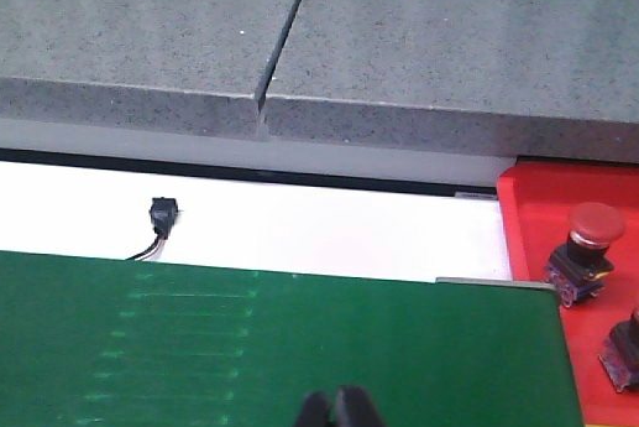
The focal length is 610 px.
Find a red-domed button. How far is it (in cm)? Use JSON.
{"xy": [597, 223], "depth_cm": 41.9}
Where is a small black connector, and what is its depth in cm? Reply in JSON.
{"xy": [163, 212], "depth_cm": 52.0}
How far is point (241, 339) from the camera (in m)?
0.359
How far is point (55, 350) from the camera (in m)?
0.352
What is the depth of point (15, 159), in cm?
59.2
